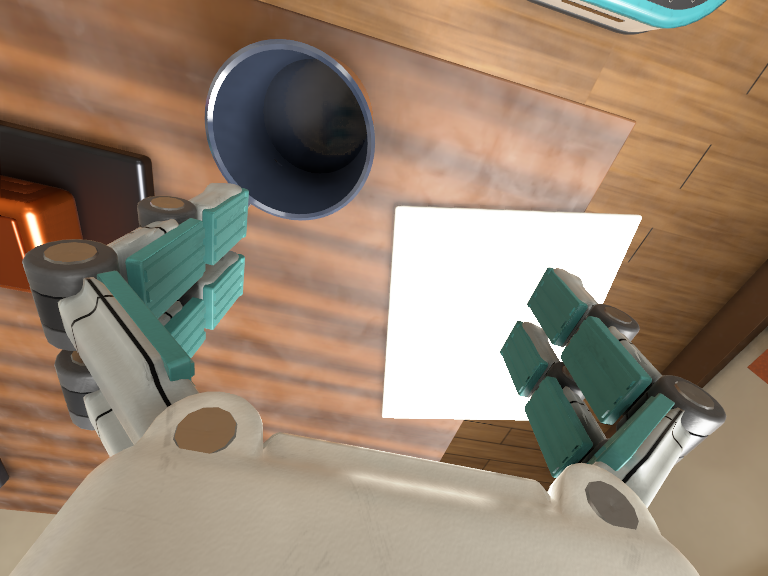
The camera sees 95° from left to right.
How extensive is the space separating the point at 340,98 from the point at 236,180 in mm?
109

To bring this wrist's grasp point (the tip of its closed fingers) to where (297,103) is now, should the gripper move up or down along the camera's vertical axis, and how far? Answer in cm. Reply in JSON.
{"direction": "up", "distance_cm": 13.2}

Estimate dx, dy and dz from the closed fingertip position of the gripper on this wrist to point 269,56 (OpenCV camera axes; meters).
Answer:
(-0.064, -0.121, 0.040)

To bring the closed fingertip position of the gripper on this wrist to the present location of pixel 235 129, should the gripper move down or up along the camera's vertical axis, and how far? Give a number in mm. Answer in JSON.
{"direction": "up", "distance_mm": 93}

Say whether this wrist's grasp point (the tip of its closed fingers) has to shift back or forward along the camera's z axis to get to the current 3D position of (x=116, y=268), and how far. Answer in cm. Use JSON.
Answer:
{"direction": "back", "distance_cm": 7.2}

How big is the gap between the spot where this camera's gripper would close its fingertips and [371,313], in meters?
0.22

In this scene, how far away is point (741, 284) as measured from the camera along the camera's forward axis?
1250 millimetres

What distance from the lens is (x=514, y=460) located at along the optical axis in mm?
1800

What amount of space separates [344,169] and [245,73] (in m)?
0.10

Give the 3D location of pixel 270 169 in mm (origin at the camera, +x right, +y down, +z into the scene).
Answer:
(-80, -83, 247)

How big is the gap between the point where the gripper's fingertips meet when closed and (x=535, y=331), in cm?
6.6

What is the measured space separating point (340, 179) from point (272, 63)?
80 millimetres

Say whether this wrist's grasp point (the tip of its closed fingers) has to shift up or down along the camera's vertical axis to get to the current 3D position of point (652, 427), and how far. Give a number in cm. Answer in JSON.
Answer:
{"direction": "down", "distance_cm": 3.3}

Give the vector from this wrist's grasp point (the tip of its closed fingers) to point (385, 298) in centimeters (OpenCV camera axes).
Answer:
(-0.1, 1.4, 20.9)

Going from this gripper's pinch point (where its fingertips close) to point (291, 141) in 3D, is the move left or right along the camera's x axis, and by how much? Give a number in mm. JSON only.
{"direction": "left", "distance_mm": 74}

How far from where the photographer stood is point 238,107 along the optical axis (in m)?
0.21

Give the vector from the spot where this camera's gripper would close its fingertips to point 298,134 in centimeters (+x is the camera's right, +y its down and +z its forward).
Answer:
(-6.8, -11.4, 12.0)

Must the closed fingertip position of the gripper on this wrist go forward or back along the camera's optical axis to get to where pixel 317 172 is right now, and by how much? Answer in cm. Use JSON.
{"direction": "forward", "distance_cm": 13.6}

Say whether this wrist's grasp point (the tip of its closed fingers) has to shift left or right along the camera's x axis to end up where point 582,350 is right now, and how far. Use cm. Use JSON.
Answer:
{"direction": "right", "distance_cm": 6.1}

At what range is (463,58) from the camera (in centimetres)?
87.9
